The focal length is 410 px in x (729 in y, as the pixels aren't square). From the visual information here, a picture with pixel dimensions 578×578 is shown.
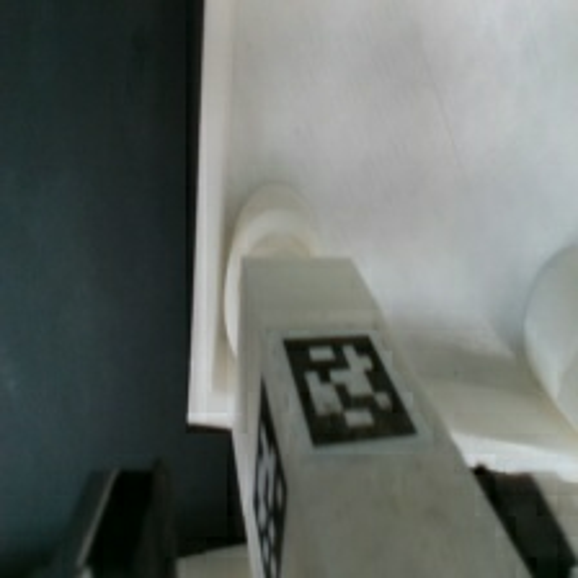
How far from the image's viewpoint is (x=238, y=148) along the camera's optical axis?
0.138 meters

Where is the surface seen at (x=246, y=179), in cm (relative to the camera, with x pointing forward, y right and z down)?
(14.0, -1.6, -2.0)

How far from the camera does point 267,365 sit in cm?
7.8

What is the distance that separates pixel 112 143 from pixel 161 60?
2.3cm

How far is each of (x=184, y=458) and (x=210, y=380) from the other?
0.049 metres

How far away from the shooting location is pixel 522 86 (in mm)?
144

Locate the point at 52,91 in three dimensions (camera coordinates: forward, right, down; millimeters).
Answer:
(135, -79, -36)

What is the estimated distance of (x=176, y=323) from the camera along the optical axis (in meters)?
0.152

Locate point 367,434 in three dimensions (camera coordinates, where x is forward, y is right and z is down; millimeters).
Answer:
(69, 13, 14)

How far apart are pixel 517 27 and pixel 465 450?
0.083 m

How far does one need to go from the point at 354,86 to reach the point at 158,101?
6.7cm

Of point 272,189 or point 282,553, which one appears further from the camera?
point 272,189

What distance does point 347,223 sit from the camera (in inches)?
5.71

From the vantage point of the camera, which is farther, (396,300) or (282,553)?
(396,300)

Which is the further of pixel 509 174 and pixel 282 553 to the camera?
pixel 509 174

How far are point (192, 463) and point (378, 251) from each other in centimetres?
8.6

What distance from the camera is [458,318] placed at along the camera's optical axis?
0.154 meters

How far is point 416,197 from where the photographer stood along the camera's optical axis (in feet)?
0.479

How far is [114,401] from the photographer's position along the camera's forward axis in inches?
6.10

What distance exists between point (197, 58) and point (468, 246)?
104mm

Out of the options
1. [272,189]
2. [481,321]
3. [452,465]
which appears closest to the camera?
[452,465]

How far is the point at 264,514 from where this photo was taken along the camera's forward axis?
2.81 inches

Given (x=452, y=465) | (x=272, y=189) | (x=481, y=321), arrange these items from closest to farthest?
(x=452, y=465) → (x=272, y=189) → (x=481, y=321)
